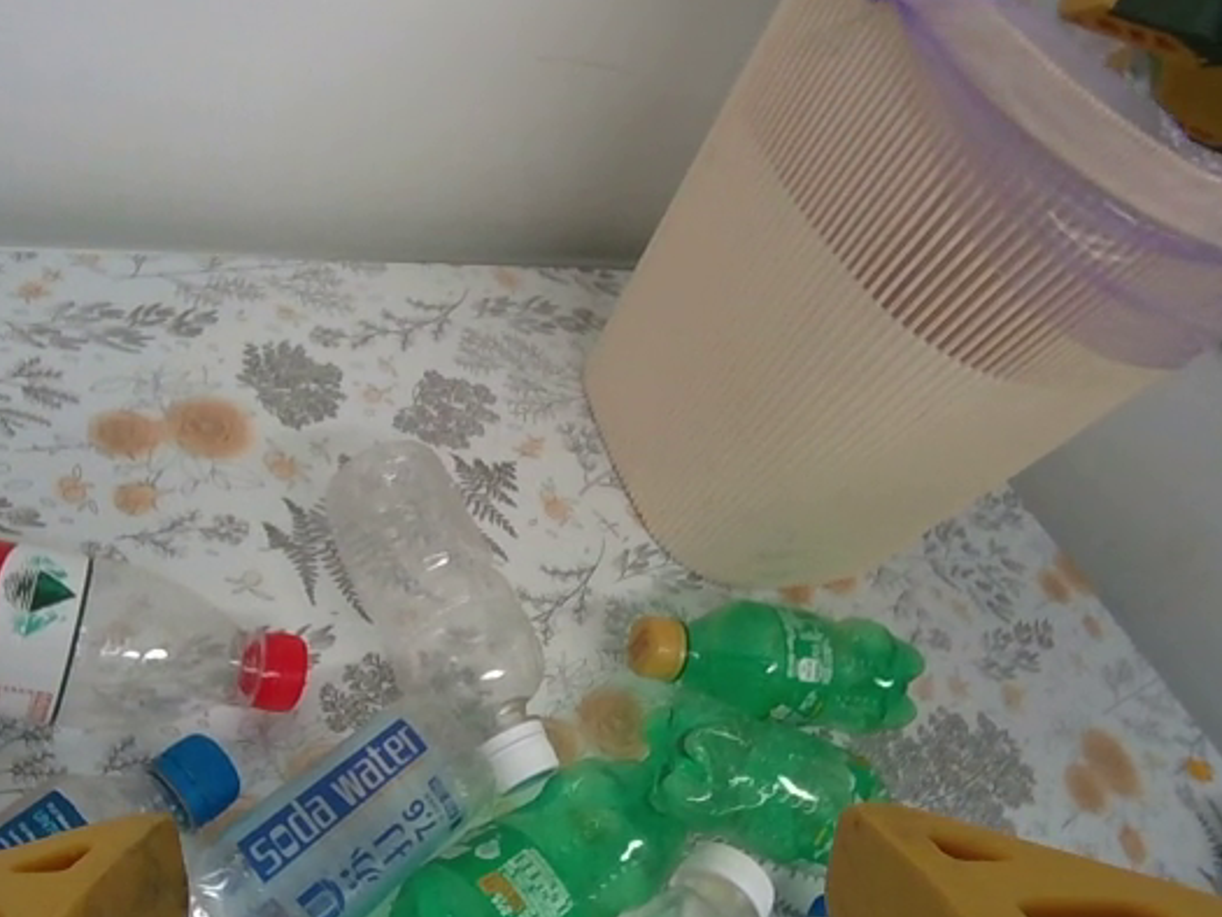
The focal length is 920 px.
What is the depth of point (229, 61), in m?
0.499
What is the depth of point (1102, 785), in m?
0.568
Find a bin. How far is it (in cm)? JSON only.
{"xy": [871, 352], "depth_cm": 38.6}
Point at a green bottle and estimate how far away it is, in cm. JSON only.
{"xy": [522, 899], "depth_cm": 32.0}
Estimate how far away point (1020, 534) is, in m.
0.701
